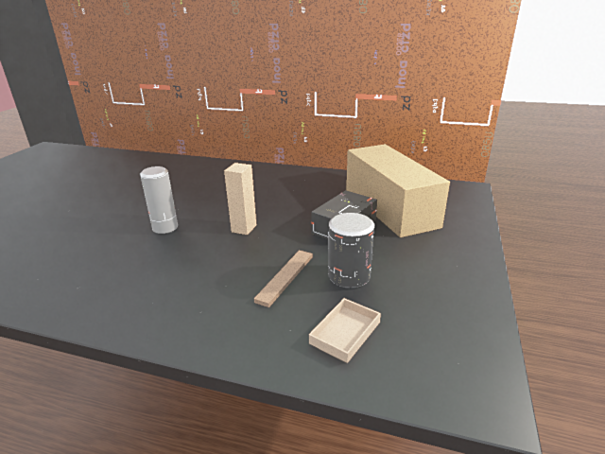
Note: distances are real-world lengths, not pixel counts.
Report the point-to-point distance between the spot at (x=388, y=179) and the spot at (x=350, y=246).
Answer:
24.7 centimeters
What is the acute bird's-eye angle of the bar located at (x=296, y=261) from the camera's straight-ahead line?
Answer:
28°
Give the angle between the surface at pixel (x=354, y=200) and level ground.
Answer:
0°
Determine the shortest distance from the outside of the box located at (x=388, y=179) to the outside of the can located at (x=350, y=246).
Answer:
13.7 centimeters
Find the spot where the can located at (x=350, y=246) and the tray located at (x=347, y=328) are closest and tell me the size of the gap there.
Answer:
4.6 centimeters
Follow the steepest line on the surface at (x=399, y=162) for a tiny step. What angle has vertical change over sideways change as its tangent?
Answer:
0°
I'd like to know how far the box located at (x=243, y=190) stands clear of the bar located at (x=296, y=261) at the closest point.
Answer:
13.2 centimeters
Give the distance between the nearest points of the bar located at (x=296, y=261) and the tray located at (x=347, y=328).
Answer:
9.9 centimeters
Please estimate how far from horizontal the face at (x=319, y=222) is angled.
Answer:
90°
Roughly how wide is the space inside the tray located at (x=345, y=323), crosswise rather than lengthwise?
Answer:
6.0 centimeters
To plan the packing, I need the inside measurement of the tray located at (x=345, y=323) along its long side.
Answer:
9.3 centimeters
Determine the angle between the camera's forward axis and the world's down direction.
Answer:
61°
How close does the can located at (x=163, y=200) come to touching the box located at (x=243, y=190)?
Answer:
11.9 centimeters
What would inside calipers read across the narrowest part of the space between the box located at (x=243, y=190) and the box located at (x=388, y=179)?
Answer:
25.7 centimeters
